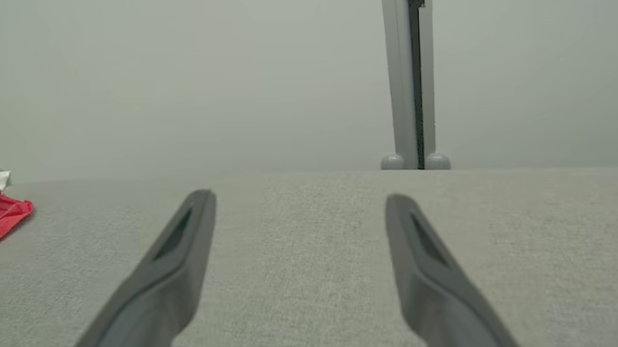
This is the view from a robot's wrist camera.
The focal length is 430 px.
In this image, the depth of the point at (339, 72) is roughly 26.1 in.
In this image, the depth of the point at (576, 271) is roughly 9.9 in.
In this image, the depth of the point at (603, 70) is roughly 21.9 in.
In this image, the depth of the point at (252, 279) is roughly 11.3 in.
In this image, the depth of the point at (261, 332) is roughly 9.7 in.
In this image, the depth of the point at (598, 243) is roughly 10.6 in.
